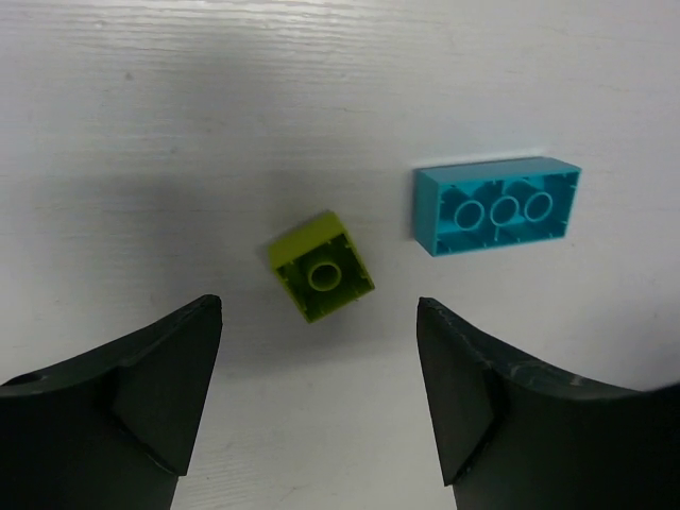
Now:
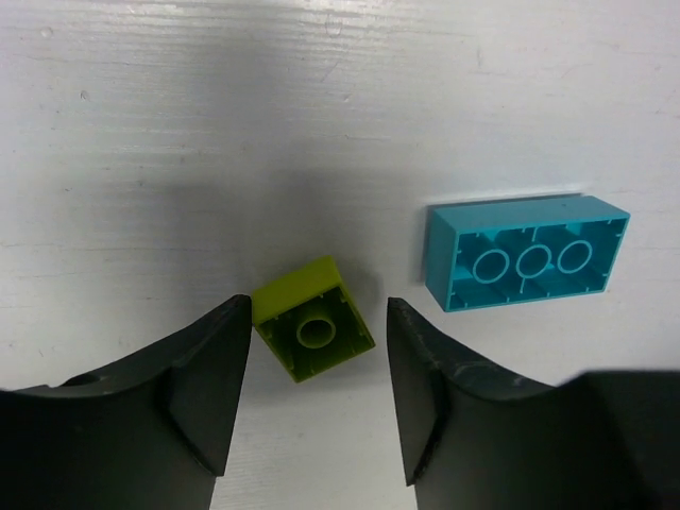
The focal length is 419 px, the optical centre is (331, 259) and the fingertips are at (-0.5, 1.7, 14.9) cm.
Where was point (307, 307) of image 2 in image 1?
[316, 254]
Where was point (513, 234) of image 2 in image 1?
[486, 186]
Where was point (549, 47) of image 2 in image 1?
[509, 31]
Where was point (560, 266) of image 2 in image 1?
[527, 215]
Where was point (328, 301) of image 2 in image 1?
[334, 248]
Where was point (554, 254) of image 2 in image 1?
[521, 204]
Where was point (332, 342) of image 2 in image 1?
[338, 285]
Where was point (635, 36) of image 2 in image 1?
[578, 22]
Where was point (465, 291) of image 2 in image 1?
[449, 238]
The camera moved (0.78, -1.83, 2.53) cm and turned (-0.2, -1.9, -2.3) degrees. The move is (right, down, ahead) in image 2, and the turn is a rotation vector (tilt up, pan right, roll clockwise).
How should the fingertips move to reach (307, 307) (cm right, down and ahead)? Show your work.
Same point in image 1: (316, 254)
Lens distortion: small
Corrected for the turn = (316, 254) rotated by (0.2, 1.9, 2.3) degrees = (330, 252)
Disparity in y = 252 - 307 = -55 px
Pixels from centre = 252 - 259 = -7 px
Depth = (focal length * move down - pixels from centre * move ahead) / disparity = (419 * (-1.83) - (-7) * 2.53) / (-55) = (-766.77 - (-17.71)) / (-55) = -749.06 / (-55) = 13.6 cm
Right of the camera = (x - centre x) * depth / focal length = (307 - 331) * 13.6 / 419 = -0.8 cm
Down from the camera = (y - centre y) * depth / focal length = (307 - 259) * 13.6 / 419 = 1.6 cm
From the fingertips = (right, down, depth) - fingertips = (-0.8, 1.6, 13.6) - (-0.5, 1.7, 14.9) = (-0.3, -0.1, -1.3) cm
Is that point where the fingertips would close? maybe
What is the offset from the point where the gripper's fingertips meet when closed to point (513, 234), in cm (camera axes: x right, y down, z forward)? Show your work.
Same point in image 1: (486, 186)
Lens distortion: small
Corrected for the turn = (486, 186) rotated by (0.2, 1.9, 2.3) degrees = (505, 190)
Disparity in y = 190 - 234 = -44 px
Pixels from centre = 190 - 259 = -69 px
Depth = (focal length * move down - pixels from centre * move ahead) / disparity = (419 * (-1.83) - (-69) * 2.53) / (-44) = (-766.77 - (-174.57)) / (-44) = -592.2 / (-44) = 13.5 cm
Right of the camera = (x - centre x) * depth / focal length = (513 - 331) * 13.5 / 419 = 5.9 cm
Down from the camera = (y - centre y) * depth / focal length = (234 - 259) * 13.5 / 419 = -0.8 cm
From the fingertips = (right, down, depth) - fingertips = (5.9, -0.8, 13.5) - (-0.5, 1.7, 14.9) = (6.4, -2.5, -1.4) cm
Is that point where the fingertips would close? no
